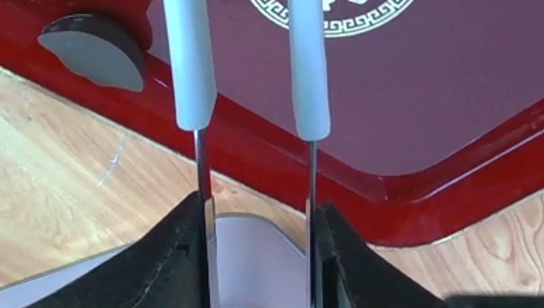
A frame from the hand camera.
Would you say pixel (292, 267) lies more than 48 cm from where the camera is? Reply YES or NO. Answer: NO
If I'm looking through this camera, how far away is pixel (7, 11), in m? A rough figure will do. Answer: 0.18 m
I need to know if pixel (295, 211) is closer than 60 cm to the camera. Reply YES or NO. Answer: YES
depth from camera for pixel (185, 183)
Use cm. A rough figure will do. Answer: 25 cm
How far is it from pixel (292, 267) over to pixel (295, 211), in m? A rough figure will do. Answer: 0.03 m
